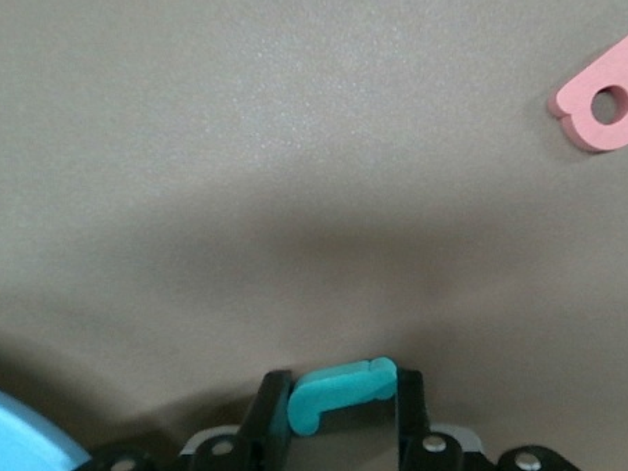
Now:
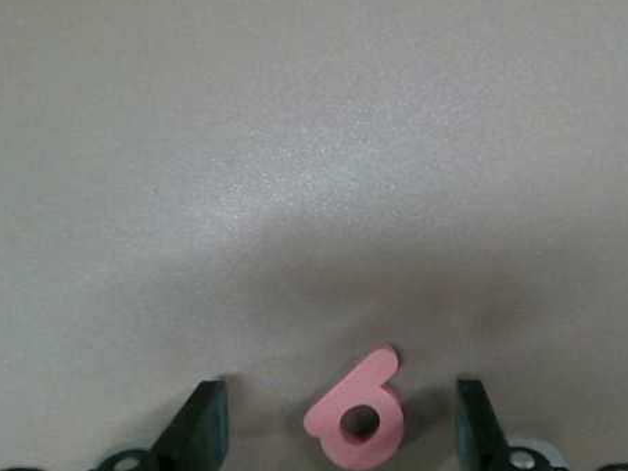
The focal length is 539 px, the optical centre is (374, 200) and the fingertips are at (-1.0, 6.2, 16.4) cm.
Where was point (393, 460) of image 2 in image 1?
out of view
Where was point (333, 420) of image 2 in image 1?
[585, 98]
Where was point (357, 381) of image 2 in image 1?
[611, 62]
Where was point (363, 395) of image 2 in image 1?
[616, 76]
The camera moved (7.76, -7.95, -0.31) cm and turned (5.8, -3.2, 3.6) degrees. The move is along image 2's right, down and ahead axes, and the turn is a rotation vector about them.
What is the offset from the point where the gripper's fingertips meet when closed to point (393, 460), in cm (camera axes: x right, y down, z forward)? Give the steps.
Match in image 1: out of view, so can't triangulate
Depth ≈ 15.7 cm
Right of the camera = (x - centre x) × depth / focal length = (393 - 374) × 15.7 / 539 = 0.6 cm
Down from the camera = (y - centre y) × depth / focal length = (460 - 200) × 15.7 / 539 = 7.6 cm
From the fingertips = (right, down, depth) - fingertips = (0.6, 7.6, 15.7) - (-1.0, 6.2, 16.4) = (1.6, 1.4, -0.7) cm
Between the fingers? maybe
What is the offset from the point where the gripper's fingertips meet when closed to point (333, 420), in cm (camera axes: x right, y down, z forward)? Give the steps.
Match in image 1: (585, 98)
Lens distortion: small
With the camera's turn undone = (585, 98) rotated by (-5.8, 3.2, -3.6) degrees = (612, 138)
Parallax in y = 138 - 420 = -282 px
Pixels from centre = 138 - 200 = -62 px
Depth = (focal length × move down - pixels from centre × move ahead) / parallax = (539 × (-7.95) - (-62) × (-0.31)) / (-282) = (-4285.05 - 19.22) / (-282) = -4304.27 / (-282) = 15.3 cm
Right of the camera = (x - centre x) × depth / focal length = (333 - 374) × 15.3 / 539 = -1.2 cm
Down from the camera = (y - centre y) × depth / focal length = (420 - 200) × 15.3 / 539 = 6.2 cm
From the fingertips = (right, down, depth) - fingertips = (-1.2, 6.2, 15.3) - (-1.0, 6.2, 16.4) = (-0.2, 0.0, -1.1) cm
Between the fingers? yes
